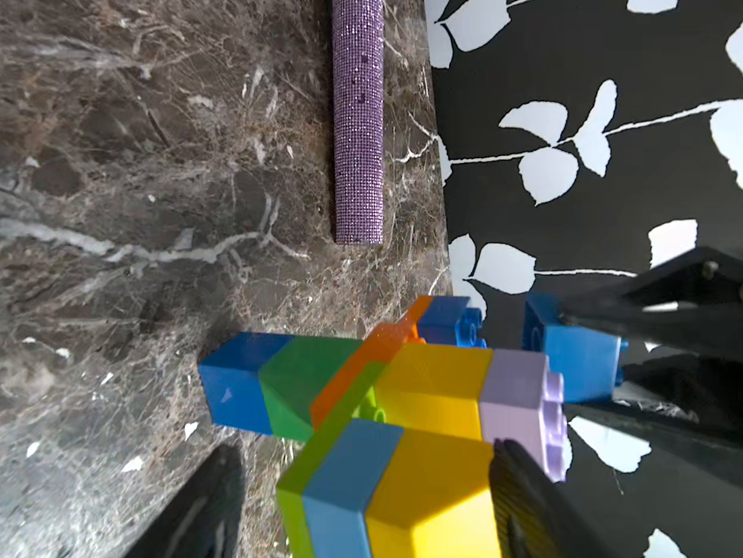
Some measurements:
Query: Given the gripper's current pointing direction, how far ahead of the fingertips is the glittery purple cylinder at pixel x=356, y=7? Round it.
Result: 11in.
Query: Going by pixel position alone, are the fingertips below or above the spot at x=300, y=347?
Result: Below.
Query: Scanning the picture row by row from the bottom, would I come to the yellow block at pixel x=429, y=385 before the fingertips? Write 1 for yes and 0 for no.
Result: 0.
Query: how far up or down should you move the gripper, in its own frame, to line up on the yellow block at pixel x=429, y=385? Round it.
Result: Down: 1in.
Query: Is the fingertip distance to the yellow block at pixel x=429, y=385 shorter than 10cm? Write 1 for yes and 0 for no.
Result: 1
